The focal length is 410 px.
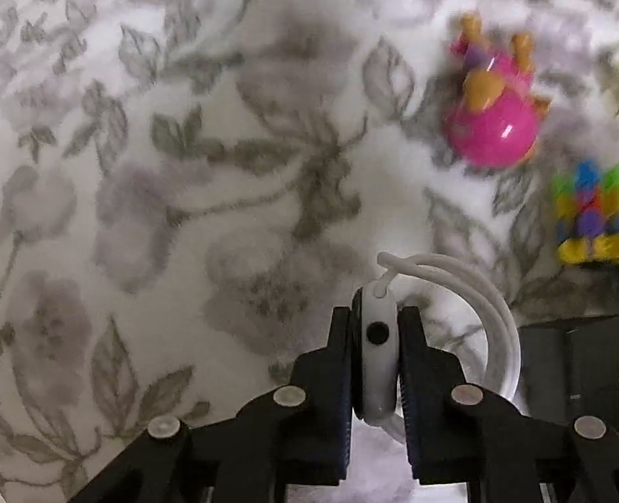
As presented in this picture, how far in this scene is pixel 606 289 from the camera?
15.0 centimetres

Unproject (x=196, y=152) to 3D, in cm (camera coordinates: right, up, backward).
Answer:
(-5.6, 4.7, -18.6)

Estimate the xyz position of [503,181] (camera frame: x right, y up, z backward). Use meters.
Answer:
(0.088, 0.031, -0.167)

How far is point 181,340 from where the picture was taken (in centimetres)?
16.8

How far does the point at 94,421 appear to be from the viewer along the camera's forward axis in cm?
16.4

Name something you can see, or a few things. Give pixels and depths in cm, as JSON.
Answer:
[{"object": "white smartwatch", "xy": [375, 343], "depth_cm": 9.8}, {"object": "floral blanket", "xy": [122, 131], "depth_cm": 19.5}]

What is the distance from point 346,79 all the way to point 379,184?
58 mm

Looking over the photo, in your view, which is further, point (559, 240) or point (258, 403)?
point (559, 240)

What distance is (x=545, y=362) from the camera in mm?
126

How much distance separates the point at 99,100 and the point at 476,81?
0.203 meters

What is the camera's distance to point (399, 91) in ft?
0.596

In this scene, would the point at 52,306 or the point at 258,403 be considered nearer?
the point at 258,403

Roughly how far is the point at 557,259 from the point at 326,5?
18.3cm

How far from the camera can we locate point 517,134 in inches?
5.55

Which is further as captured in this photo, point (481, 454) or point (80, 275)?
point (80, 275)

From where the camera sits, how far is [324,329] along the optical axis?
0.533ft

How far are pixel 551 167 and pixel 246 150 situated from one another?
0.483 feet

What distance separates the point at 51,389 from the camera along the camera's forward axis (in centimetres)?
17.0
